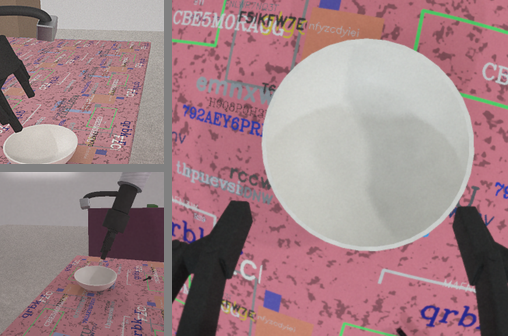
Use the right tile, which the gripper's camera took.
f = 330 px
What's the spacing between the jaw tips and the bowl?
~100 mm

